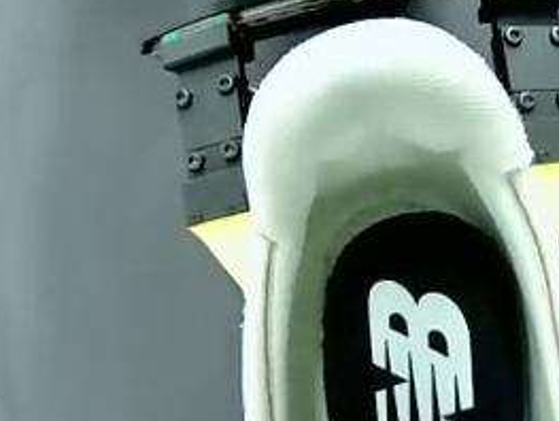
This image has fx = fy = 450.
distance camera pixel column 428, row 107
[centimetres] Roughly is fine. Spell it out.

Seven centimetres

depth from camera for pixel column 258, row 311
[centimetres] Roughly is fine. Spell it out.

Eight centimetres

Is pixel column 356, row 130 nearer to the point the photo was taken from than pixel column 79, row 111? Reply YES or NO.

YES

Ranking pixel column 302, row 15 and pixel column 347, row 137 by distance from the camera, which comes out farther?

Pixel column 302, row 15

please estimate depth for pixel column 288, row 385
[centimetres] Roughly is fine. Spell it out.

Nine centimetres

